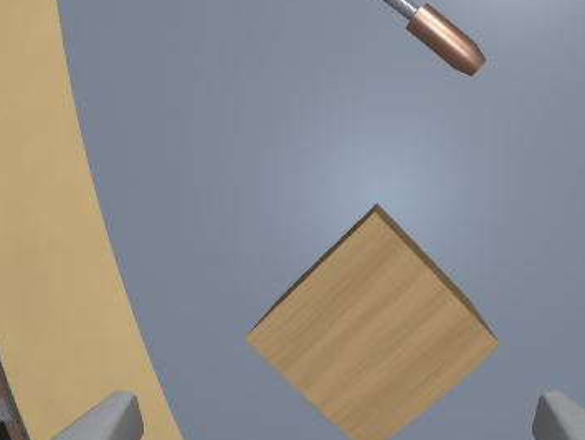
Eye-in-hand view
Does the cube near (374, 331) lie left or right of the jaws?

Right

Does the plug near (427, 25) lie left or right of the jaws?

Right

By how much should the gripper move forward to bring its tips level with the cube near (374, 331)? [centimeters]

About 3.3 cm

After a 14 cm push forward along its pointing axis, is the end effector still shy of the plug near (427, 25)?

No

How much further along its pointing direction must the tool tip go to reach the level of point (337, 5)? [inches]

About 4.2 in

